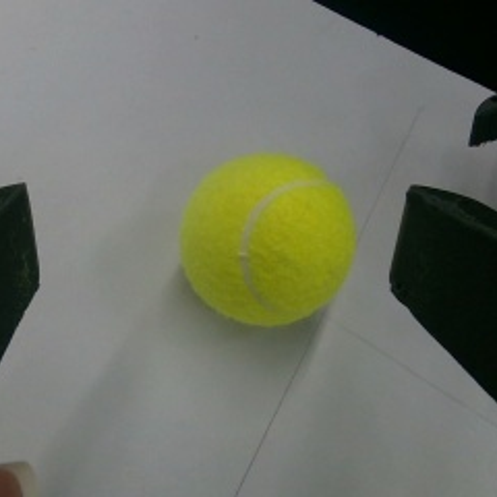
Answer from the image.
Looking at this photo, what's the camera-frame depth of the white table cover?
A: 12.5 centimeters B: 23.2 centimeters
B
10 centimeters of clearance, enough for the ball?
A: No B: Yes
B
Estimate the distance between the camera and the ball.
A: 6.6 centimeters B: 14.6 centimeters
B
